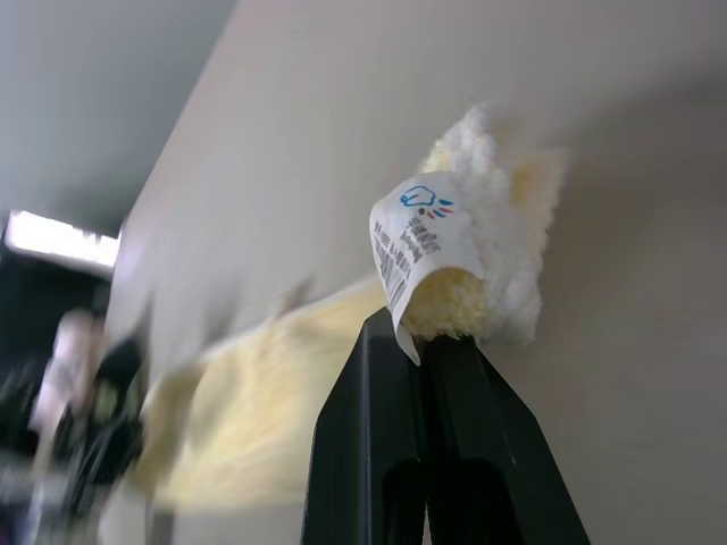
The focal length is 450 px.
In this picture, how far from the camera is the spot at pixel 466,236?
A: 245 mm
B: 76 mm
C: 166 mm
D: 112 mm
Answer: B: 76 mm
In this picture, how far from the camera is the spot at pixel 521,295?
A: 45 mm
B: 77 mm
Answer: B: 77 mm
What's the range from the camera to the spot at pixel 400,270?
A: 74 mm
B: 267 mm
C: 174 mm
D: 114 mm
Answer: A: 74 mm
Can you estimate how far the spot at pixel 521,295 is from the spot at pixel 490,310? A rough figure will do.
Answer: 8 mm
